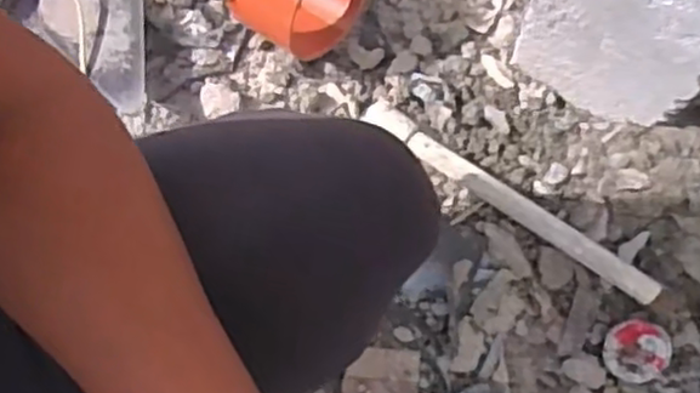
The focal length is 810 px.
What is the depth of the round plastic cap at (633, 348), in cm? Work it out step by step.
Edge pixels: (601, 352), (672, 352)
Physical span ~ 6.1 cm
Span in pixels = 672 - 601 = 71 px
Depth = focal length * physical span / span in pixels = 810 * 6.1 / 71 = 69.6 cm
